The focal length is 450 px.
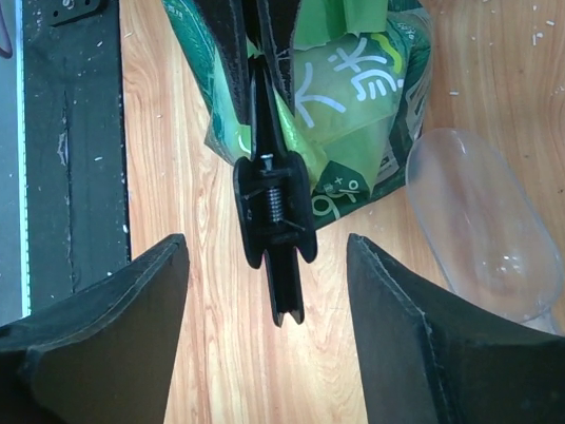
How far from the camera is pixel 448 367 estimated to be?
66 mm

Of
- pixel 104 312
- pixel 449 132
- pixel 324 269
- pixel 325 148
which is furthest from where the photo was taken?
pixel 324 269

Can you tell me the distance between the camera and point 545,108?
0.931ft

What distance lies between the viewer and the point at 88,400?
0.07 metres

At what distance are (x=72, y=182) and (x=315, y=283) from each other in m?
0.25

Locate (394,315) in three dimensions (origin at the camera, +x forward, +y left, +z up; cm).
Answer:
(9.2, -2.2, -2.1)

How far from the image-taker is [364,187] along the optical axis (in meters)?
0.18

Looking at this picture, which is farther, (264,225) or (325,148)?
(325,148)

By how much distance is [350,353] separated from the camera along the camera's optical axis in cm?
32.4

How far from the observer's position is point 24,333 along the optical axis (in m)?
0.07

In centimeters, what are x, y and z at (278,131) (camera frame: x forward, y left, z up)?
(14.9, 0.1, 2.7)

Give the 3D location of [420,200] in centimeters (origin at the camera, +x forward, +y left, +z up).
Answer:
(30.9, -9.3, 0.8)

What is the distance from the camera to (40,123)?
430mm

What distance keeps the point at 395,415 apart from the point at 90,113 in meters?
0.40

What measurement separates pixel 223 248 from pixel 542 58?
0.26 metres

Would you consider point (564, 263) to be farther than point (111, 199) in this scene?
No

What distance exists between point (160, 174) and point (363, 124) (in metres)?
0.24

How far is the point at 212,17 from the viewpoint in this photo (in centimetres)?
12.6

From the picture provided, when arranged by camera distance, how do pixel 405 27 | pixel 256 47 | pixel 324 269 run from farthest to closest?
pixel 324 269 > pixel 405 27 > pixel 256 47

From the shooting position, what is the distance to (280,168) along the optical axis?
0.486 ft

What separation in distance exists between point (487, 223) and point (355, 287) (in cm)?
19.7

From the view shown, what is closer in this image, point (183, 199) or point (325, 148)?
point (325, 148)
